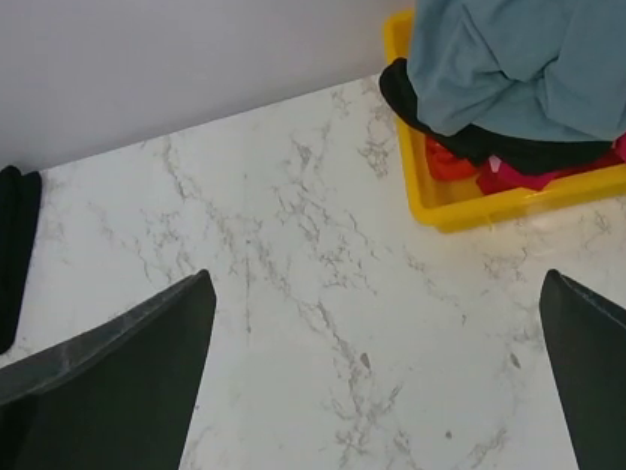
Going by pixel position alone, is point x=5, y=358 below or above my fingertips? Below.
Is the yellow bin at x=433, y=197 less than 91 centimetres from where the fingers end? Yes.
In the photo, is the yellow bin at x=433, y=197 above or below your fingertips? Above.
